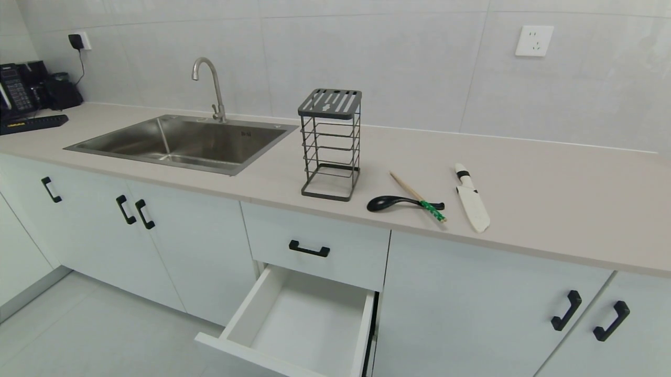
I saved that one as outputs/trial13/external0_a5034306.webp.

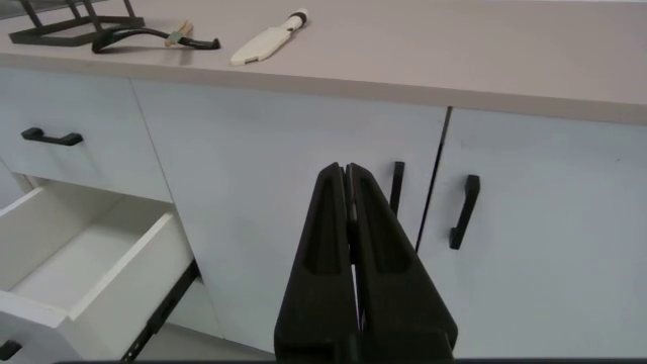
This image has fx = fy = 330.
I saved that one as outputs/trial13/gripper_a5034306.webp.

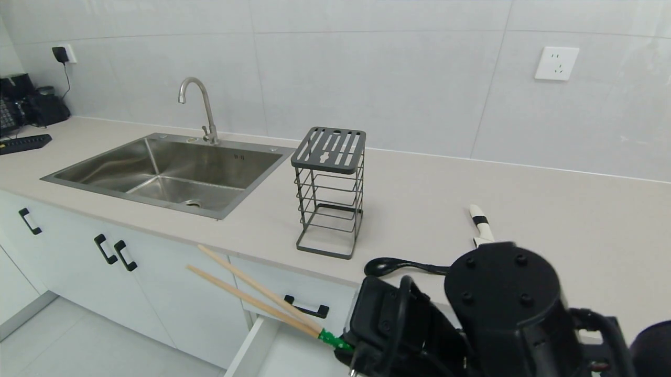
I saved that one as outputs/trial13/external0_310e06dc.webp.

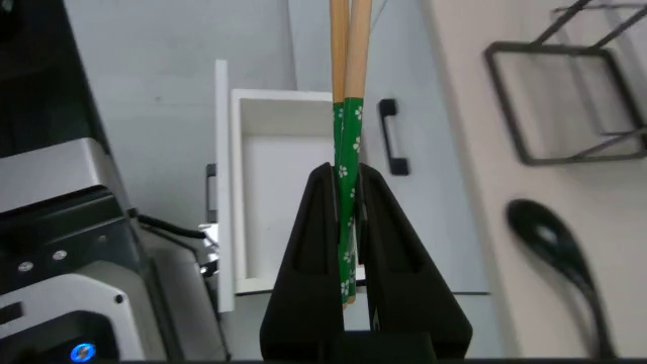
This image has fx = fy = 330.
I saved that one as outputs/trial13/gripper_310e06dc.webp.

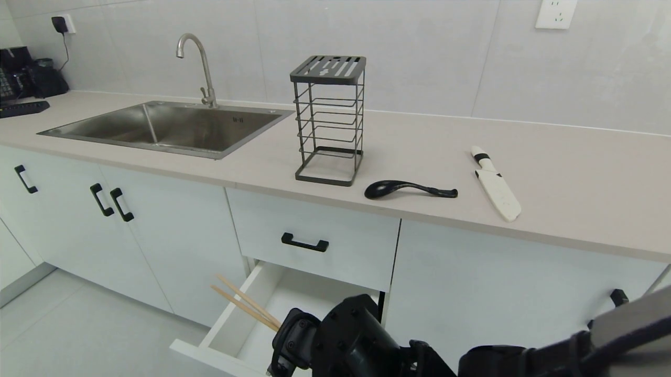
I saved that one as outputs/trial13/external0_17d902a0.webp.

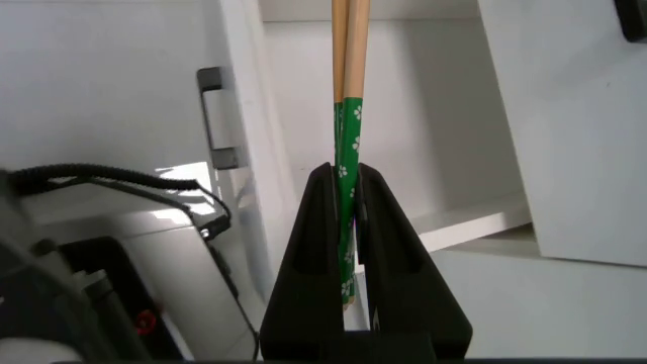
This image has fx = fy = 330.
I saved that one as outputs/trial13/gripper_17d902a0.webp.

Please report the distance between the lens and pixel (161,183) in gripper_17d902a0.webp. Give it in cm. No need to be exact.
Depth: 57 cm.
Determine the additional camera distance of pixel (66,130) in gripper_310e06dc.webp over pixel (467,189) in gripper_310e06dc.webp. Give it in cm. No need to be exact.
Roughly 5 cm farther from the camera.
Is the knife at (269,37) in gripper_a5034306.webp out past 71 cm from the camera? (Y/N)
N
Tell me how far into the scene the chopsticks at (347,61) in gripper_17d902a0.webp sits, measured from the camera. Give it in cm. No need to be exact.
10 cm, roughly.
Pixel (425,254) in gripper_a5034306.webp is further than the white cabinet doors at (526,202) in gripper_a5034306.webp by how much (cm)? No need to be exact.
Around 9 cm, I think.
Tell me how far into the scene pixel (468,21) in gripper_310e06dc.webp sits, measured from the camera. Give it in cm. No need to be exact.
30 cm from the camera.
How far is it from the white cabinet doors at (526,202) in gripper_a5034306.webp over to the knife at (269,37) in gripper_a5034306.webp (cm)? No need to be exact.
Around 38 cm.
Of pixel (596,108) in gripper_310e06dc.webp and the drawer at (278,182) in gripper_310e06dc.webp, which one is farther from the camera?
the drawer at (278,182) in gripper_310e06dc.webp
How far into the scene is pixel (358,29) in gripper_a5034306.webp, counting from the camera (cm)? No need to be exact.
The camera is 51 cm from pixel (358,29) in gripper_a5034306.webp.
